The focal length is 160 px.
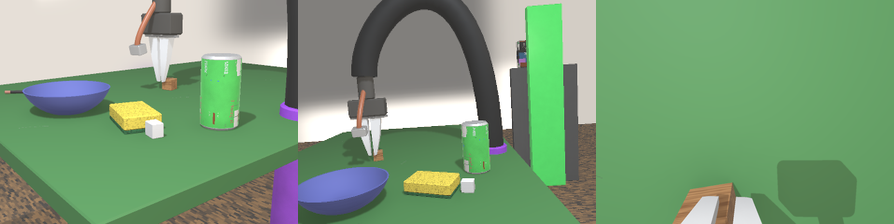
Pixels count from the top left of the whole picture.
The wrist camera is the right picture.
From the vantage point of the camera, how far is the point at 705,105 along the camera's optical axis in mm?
97

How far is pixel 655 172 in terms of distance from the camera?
0.108 m

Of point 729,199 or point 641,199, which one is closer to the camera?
point 729,199

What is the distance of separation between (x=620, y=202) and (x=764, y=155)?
105 millimetres

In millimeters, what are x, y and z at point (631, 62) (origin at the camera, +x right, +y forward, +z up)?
(-63, 92, 28)

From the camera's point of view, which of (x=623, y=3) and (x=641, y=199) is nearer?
(x=623, y=3)

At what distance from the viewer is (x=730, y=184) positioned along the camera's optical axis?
0.105 m

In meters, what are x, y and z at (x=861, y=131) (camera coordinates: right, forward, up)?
(0.069, 0.098, -0.011)

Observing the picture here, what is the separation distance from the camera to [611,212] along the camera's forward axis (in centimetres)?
11.6

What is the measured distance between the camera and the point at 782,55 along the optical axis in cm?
8.9

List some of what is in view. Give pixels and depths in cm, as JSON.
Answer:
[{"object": "cube", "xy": [724, 205], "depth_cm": 8.8}]

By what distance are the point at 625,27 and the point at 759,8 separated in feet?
0.237

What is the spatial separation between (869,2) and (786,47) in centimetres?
4.5

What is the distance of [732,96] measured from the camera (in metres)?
0.095

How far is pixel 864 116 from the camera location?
0.096m

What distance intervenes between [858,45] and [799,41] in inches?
1.21

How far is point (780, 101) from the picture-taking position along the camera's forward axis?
0.095 m
